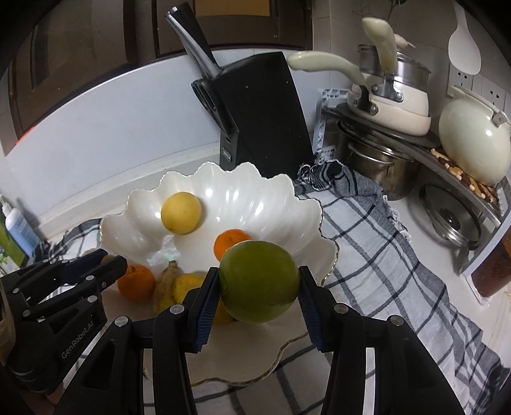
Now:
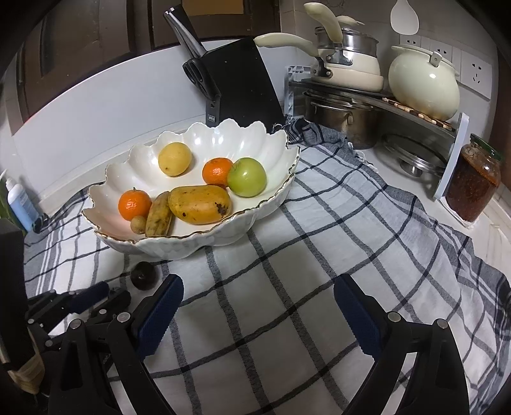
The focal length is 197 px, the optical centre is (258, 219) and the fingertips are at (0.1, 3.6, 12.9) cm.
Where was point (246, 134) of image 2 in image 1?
[267, 189]
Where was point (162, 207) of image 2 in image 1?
[166, 299]
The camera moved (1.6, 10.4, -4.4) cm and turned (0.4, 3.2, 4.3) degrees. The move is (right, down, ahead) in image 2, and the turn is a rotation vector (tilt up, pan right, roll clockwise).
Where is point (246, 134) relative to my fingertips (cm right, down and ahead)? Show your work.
Same point in image 1: (267, 189)
Lens distortion: too large to triangulate
Depth by eye ≈ 30.9 cm
Right of the camera ≈ -2.0 cm
Down from the camera ≈ -14.3 cm
Offset = (right, down, depth) - fingertips = (-2.0, -14.3, 30.9) - (0.1, 3.6, 12.9) = (-2.1, -17.9, 18.0) cm
Between the fingers? no
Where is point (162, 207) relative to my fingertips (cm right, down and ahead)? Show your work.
Same point in image 1: (166, 299)
Lens distortion: too large to triangulate
Depth by eye ≈ 21.2 cm
Right of the camera ≈ -11.3 cm
Down from the camera ≈ -1.4 cm
Offset = (right, down, depth) - fingertips = (-11.3, -1.4, 21.2) - (0.1, 3.6, 12.9) = (-11.4, -5.0, 8.3) cm
Between the fingers? no
